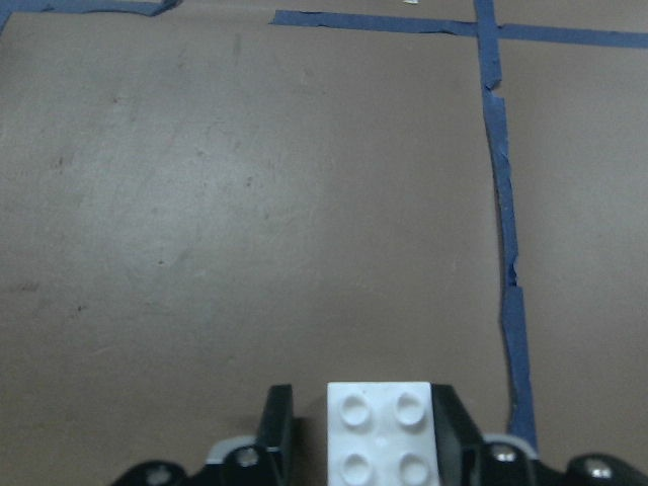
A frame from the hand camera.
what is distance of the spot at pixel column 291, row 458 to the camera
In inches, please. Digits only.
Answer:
6.0
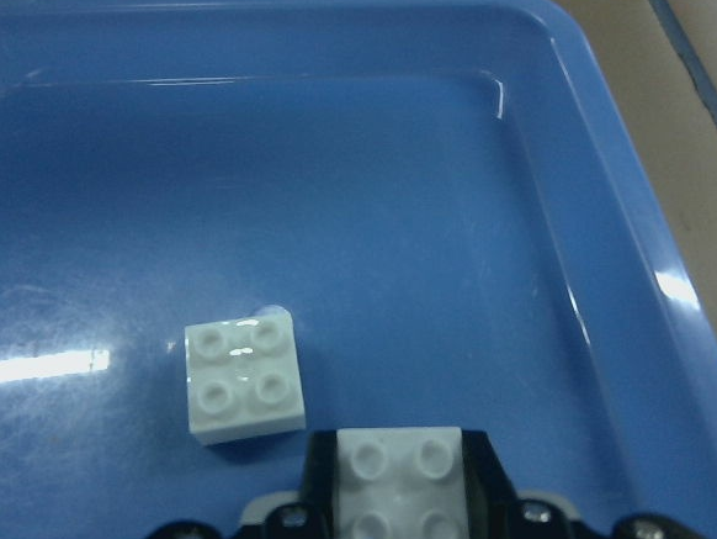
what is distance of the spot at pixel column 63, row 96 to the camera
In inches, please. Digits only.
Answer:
9.3
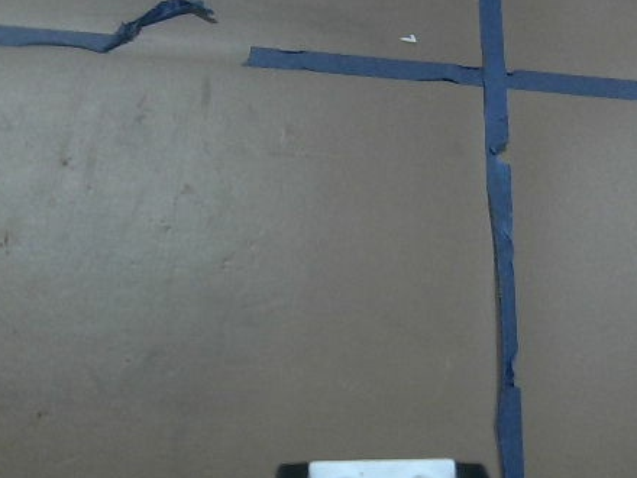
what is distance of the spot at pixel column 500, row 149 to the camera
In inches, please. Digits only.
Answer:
10.7
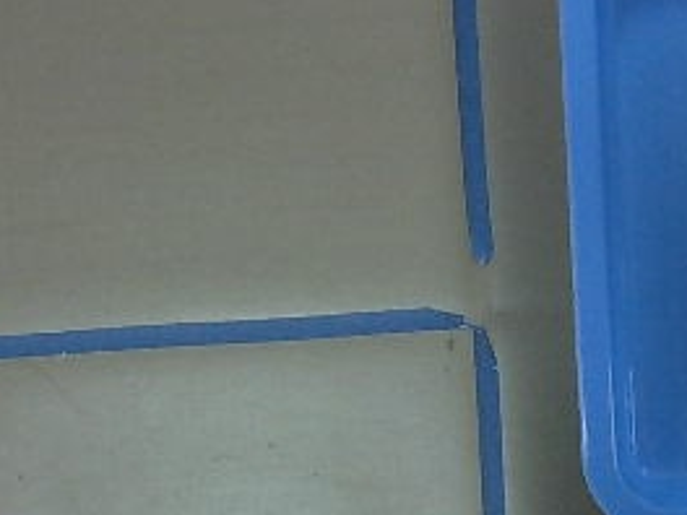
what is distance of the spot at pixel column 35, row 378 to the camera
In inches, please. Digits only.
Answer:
21.5
